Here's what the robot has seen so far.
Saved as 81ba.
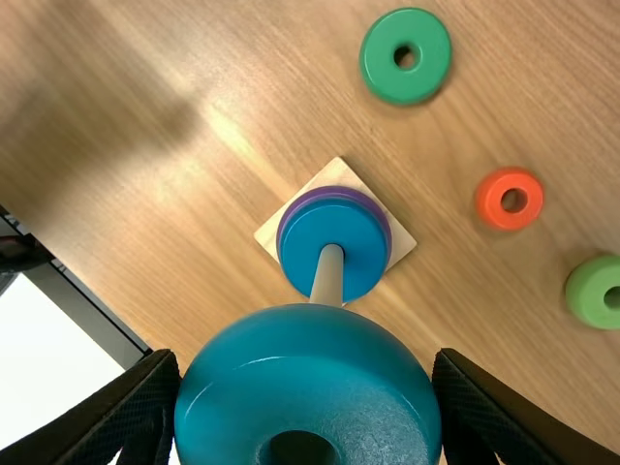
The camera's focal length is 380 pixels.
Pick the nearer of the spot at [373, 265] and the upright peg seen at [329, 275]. upright peg seen at [329, 275]
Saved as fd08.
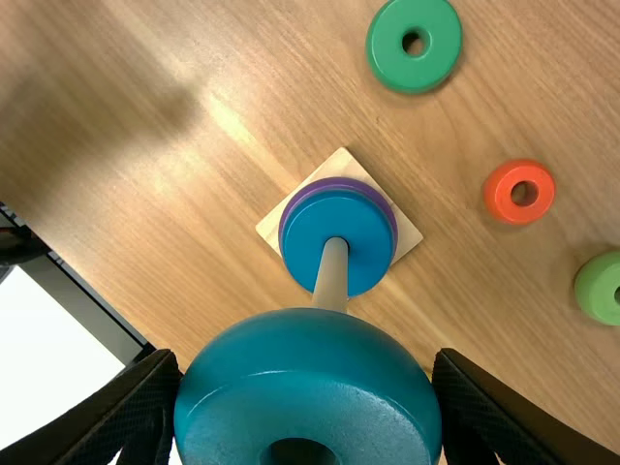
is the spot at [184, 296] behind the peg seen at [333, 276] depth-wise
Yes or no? yes
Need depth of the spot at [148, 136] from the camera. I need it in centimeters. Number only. 27.5
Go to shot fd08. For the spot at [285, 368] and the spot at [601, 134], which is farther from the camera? spot at [601, 134]
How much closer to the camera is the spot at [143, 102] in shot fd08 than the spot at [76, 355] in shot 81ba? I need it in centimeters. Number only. 7.1
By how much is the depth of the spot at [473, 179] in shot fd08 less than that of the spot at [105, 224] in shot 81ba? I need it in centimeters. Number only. 4.1
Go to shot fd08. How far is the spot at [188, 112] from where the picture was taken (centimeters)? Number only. 26.8
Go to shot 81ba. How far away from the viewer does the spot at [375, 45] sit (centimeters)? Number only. 23.6
